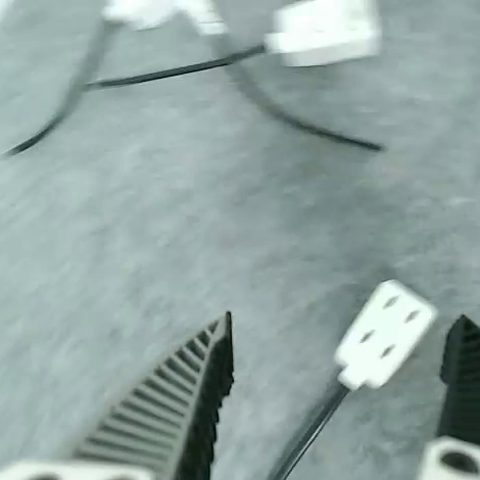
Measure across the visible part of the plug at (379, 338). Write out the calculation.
True size ≈ 3.1 cm
Edges: (354, 321), (407, 357)
Apparent size = √((407 − 354)² + (357 − 321)²) = 64 px
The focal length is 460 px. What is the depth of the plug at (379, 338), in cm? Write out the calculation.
Depth = focal length × true size / apparent size = 460 × 3.1 / 64 = 22.3 cm
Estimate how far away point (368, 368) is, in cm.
23.5
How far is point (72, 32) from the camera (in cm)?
33.7
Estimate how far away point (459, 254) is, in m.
0.25
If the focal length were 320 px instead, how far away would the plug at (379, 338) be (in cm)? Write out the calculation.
Depth = focal length × true size / apparent size = 320 × 3.1 / 64 = 15.5 cm
